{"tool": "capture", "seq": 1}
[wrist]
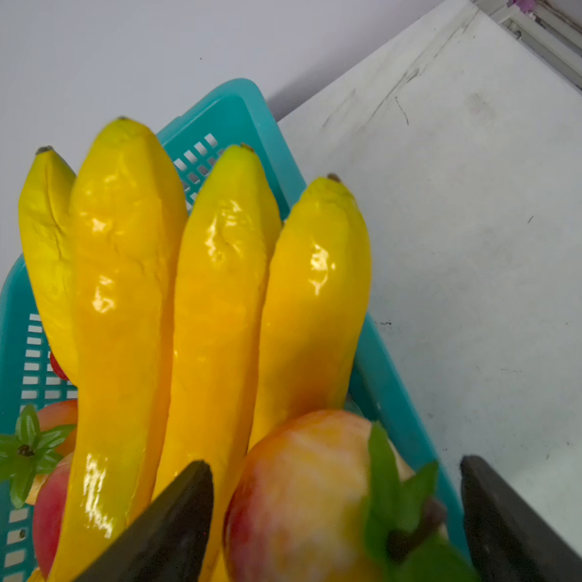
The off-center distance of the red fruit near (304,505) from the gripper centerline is 0.005 m to the left.
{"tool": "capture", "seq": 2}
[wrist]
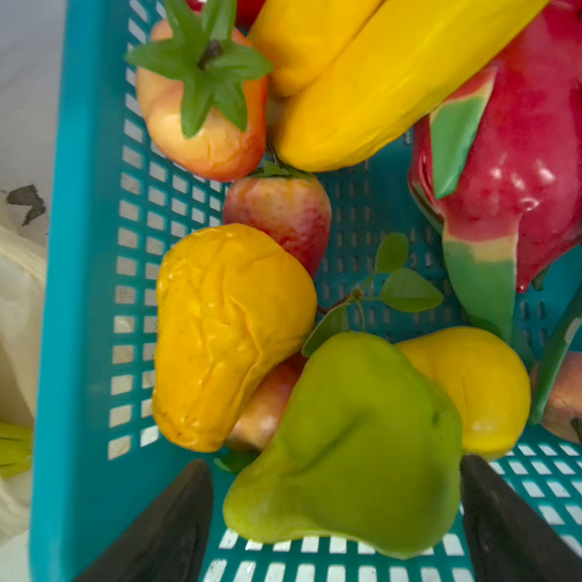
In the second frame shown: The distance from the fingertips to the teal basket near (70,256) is 0.107 m.
